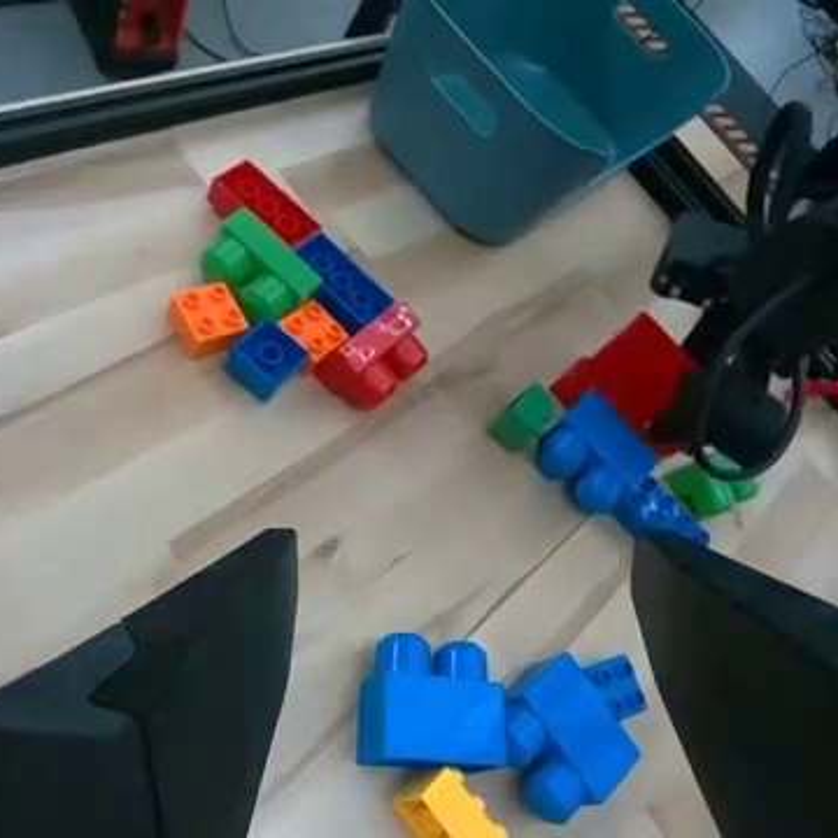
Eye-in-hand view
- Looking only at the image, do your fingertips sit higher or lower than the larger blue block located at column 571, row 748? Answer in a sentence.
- The fingertips are higher in the image.
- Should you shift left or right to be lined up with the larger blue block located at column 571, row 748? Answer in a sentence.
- Relative to the gripper, the larger blue block located at column 571, row 748 is on the right.
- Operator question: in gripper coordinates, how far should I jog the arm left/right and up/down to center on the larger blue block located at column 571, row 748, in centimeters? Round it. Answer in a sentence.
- The sideways and vertical offset from the gripper's axis to the larger blue block located at column 571, row 748 is 7 cm right and 22 cm down.
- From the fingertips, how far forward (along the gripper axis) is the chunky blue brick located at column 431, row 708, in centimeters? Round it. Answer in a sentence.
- The approach-axis offset between the TCP and the chunky blue brick located at column 431, row 708 is 18 cm.
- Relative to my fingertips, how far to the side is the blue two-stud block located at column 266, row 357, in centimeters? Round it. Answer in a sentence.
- The off-center distance of the blue two-stud block located at column 266, row 357 from the gripper centerline is 8 cm left.
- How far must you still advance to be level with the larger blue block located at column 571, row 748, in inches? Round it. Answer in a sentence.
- The remaining forward travel before the fingers are even with the larger blue block located at column 571, row 748 is 8 in.
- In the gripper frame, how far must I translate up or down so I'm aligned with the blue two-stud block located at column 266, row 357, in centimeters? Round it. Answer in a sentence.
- The up/down offset of the blue two-stud block located at column 266, row 357 from the tool axis, in the gripper's frame, is 5 cm down.
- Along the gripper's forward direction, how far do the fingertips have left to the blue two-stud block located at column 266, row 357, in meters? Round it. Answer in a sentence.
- The fingertips would draw even with the blue two-stud block located at column 266, row 357 after a forward move of 0.30 m.
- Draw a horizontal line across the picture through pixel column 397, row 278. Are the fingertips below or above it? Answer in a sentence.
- In the picture, the fingertips are below pixel column 397, row 278.
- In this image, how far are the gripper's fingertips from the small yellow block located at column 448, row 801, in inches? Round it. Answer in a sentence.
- The small yellow block located at column 448, row 801 is located 10 in from the end effector's fingertips.
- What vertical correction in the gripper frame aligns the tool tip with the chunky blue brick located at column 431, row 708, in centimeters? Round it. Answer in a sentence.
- The up/down offset of the chunky blue brick located at column 431, row 708 from the tool axis, in the gripper's own frame, is 19 cm down.
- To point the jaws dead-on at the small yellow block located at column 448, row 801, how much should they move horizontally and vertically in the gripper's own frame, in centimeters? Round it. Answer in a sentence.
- The alignment correction needed for the small yellow block located at column 448, row 801 in gripper coordinates is 1 cm right and 21 cm down.
